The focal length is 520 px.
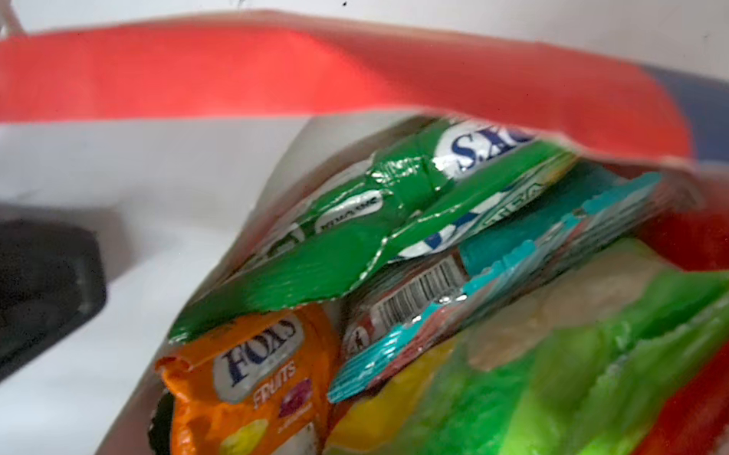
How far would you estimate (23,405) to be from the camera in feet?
0.314

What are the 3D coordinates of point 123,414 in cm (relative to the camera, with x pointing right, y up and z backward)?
(-4.5, -3.4, -11.2)

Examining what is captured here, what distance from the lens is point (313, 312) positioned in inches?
6.37

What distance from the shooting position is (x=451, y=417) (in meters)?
0.136

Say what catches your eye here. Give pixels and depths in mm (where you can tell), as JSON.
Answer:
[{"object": "green chip bag", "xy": [521, 397]}, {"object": "green pack", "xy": [362, 230], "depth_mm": 154}, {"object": "large red packet", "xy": [720, 397]}]

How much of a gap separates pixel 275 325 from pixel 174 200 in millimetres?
75

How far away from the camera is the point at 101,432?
108mm

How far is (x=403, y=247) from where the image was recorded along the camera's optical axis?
0.152 metres

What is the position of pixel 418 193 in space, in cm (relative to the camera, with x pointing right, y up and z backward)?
(1.7, 0.9, -15.1)

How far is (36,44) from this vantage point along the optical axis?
2.35 inches

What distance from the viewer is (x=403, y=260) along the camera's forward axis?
15.7 centimetres

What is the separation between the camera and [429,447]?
135 millimetres

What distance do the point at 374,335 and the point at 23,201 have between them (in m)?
0.101
